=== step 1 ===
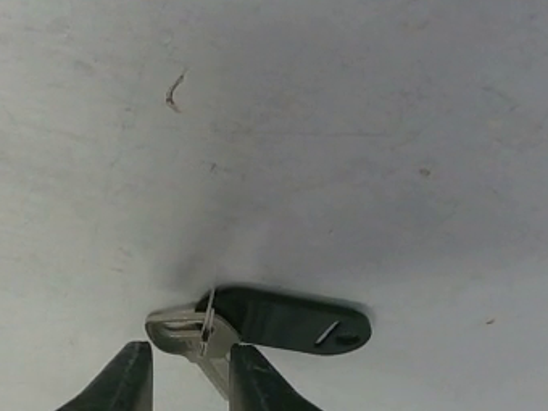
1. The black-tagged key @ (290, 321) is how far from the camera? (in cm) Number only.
16.7
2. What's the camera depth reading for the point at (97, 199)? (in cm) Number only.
13.5
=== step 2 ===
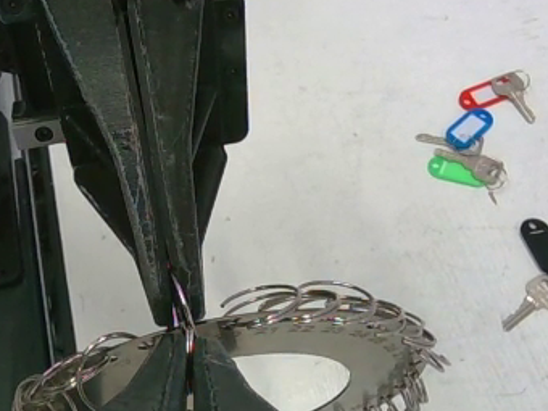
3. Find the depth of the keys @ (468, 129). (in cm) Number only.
55.4
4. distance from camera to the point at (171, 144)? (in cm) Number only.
15.5
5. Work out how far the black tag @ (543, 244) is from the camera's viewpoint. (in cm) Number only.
48.9
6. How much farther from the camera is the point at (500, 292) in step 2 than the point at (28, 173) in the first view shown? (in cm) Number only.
34.6
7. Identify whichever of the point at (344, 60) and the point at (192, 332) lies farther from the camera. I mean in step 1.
point at (192, 332)
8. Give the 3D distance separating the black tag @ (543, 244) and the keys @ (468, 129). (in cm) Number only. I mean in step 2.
11.8
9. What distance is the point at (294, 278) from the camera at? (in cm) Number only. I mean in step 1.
15.9
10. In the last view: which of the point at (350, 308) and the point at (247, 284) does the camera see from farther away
point at (247, 284)
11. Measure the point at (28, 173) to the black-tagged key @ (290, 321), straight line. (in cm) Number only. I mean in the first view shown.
7.7
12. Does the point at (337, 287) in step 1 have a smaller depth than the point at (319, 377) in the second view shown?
Yes.
